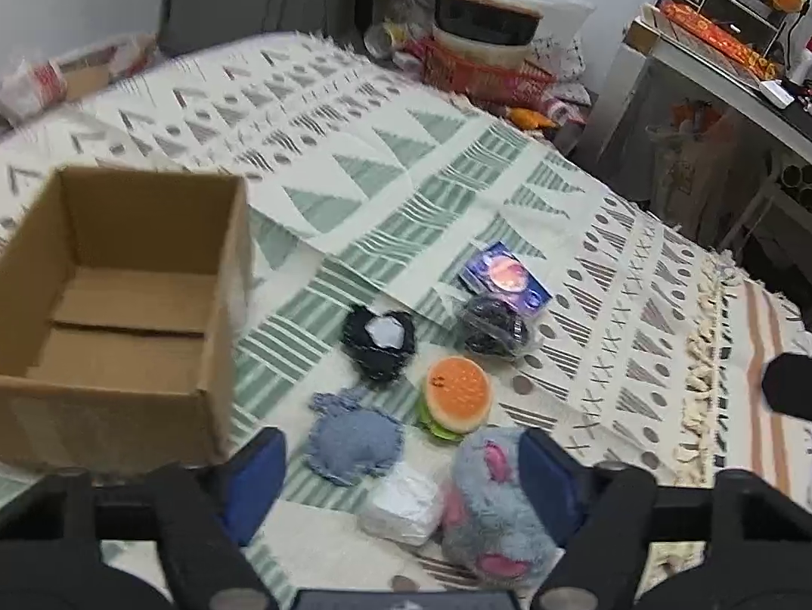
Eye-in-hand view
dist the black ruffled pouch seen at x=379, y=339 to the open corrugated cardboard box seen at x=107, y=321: 20 cm
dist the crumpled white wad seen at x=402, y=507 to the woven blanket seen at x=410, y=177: 37 cm
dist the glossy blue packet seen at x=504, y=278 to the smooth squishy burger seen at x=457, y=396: 14 cm
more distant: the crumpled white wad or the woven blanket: The woven blanket
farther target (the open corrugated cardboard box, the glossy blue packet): The glossy blue packet
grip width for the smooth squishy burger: 5 cm
